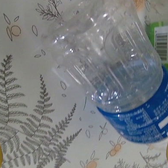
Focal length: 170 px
The alignment correction needed for the blue label at pixel (141, 117) in the gripper frame is 42 mm to the right and 1 mm up.
Looking down the gripper's axis, the fingertips are behind the blue label at pixel (141, 117) by 27 mm.
